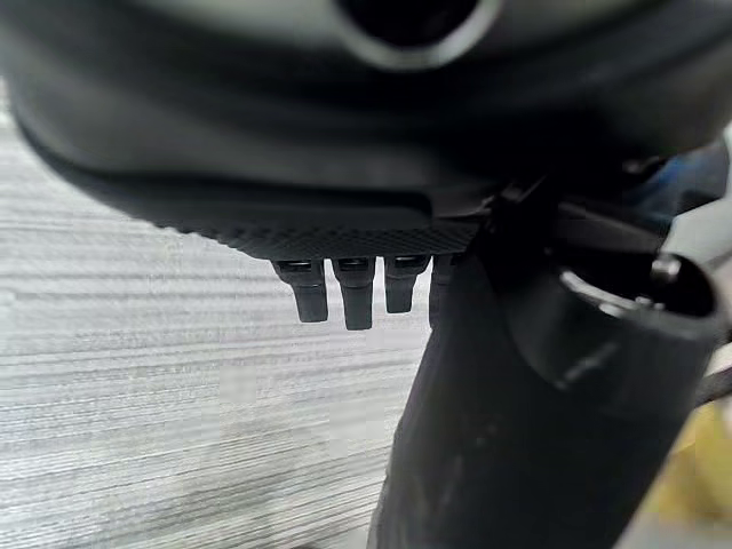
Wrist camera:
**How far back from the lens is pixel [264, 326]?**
Roughly 47.3 cm.

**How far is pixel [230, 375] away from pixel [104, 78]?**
Roughly 43.8 cm.

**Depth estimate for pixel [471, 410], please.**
Roughly 6.1 cm.

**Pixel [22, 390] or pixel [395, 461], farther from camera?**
Pixel [22, 390].

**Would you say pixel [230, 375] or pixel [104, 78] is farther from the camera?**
Pixel [230, 375].

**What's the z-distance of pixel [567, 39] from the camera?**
Roughly 3.5 cm.

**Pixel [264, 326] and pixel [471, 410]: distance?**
Roughly 44.9 cm.

